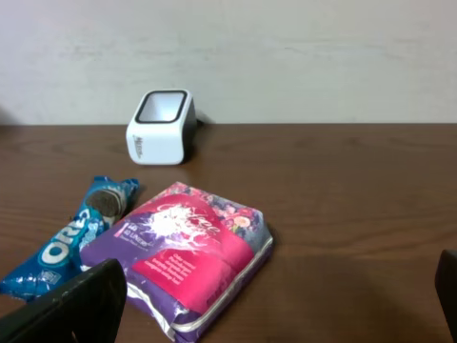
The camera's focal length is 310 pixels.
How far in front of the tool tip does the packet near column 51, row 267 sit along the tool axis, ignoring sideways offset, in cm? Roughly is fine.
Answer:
About 14 centimetres along the axis.
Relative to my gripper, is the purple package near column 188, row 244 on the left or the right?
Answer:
For the purple package near column 188, row 244, it's left.
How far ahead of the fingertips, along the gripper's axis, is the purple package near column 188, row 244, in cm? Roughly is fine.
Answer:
The purple package near column 188, row 244: 13 centimetres.
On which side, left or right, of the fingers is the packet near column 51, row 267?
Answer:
The answer is left.
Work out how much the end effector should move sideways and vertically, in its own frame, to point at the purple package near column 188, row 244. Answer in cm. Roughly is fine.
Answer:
Shift 7 centimetres to the left and 9 centimetres down.
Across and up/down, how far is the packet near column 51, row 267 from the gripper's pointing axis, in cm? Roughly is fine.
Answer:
To line the gripper up with the packet near column 51, row 267 in its own frame, it should move 20 centimetres to the left and 12 centimetres down.
